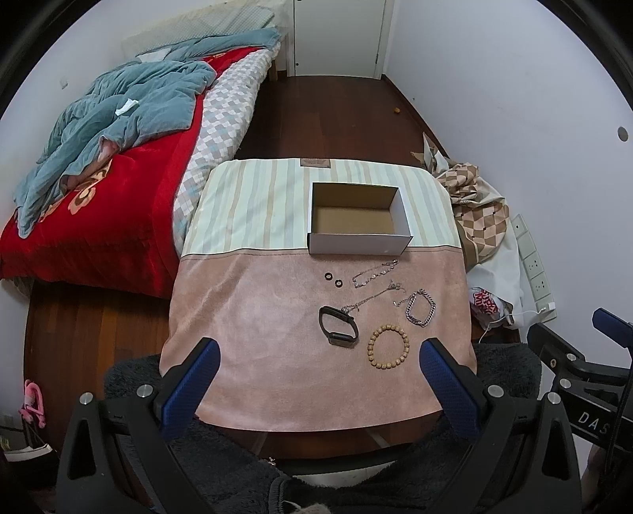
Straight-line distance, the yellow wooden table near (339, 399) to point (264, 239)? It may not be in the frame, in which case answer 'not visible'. not visible
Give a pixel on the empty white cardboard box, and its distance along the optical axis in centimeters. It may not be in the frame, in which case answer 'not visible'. (358, 220), 48.9cm
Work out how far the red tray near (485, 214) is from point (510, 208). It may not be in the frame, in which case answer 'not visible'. not visible
